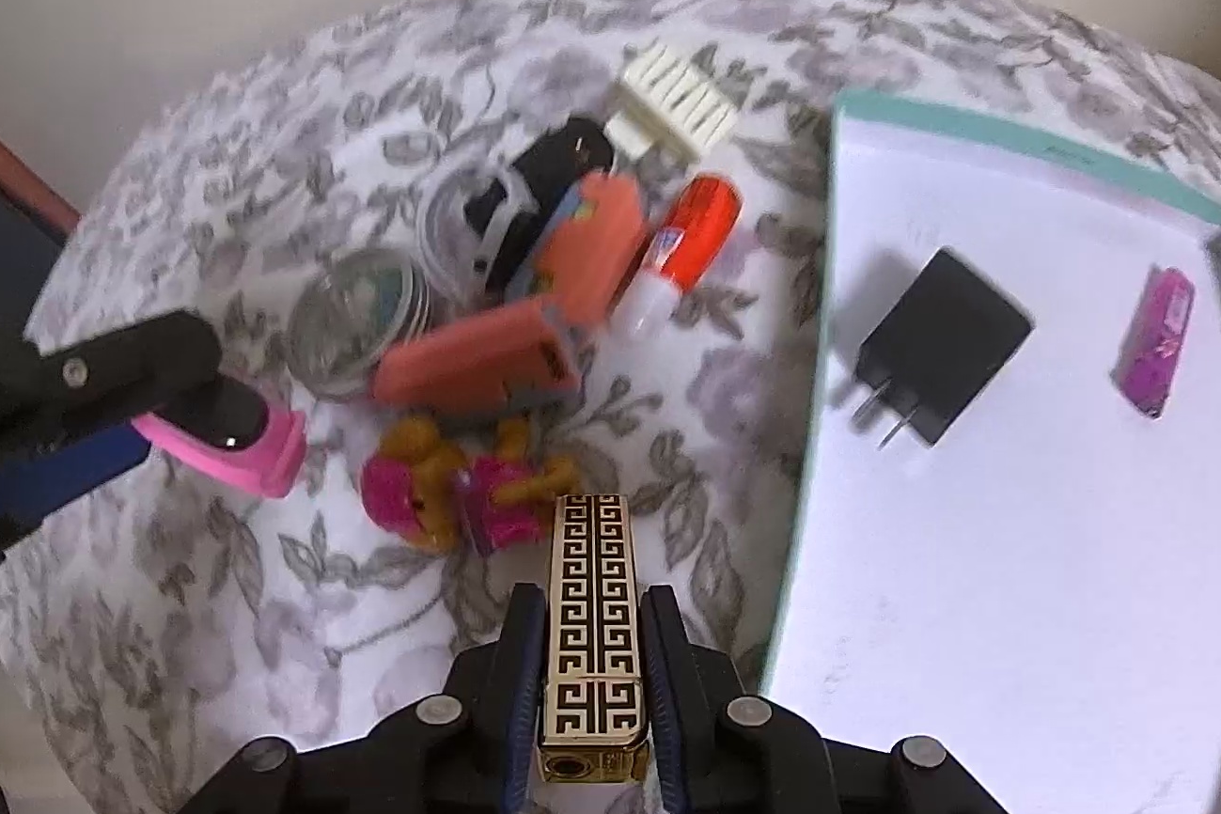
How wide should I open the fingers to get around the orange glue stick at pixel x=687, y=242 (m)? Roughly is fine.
Approximately 0.02 metres
